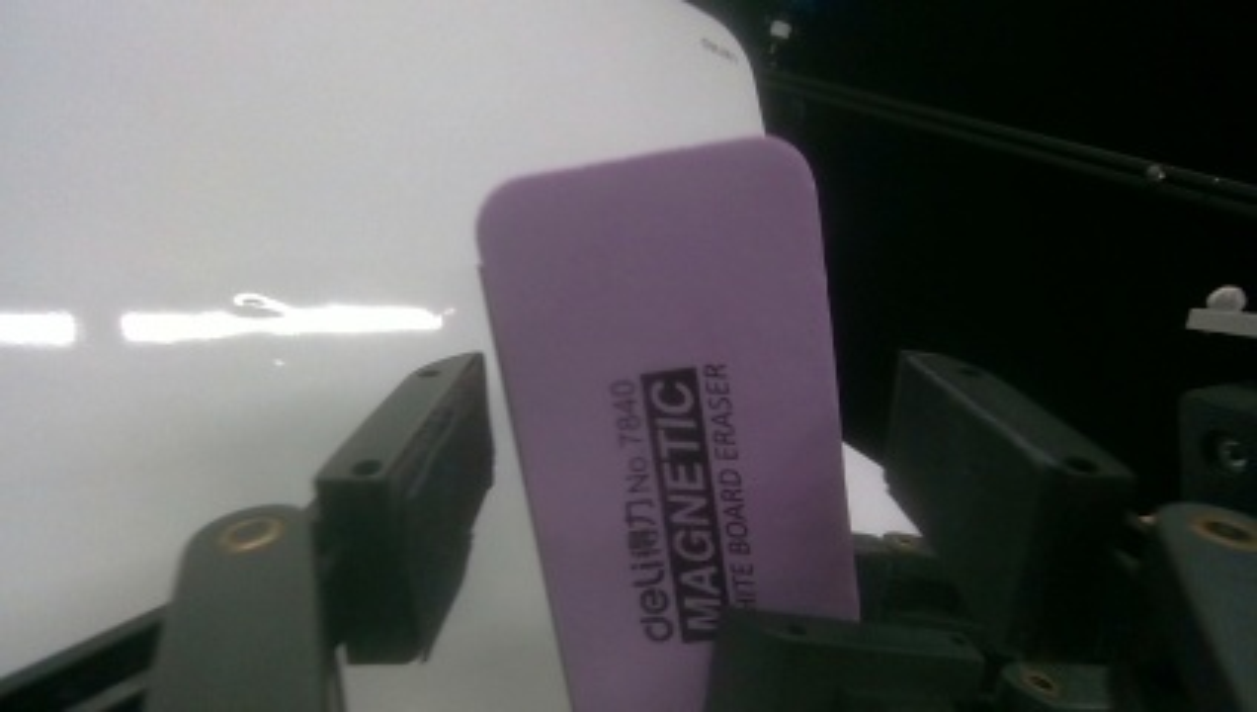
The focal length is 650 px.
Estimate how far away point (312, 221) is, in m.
0.171
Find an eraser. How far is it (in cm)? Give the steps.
Position in the image: (653, 253)
Edge pixels: (635, 158), (718, 622)
Apparent size = √((718 - 635)² + (622 - 158)²) = 471 px
True size ≈ 7.5 cm
Depth = focal length · true size / apparent size = 650 · 7.5 / 471 = 10.4 cm
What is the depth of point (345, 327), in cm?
17.1
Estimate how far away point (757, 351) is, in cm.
9.9
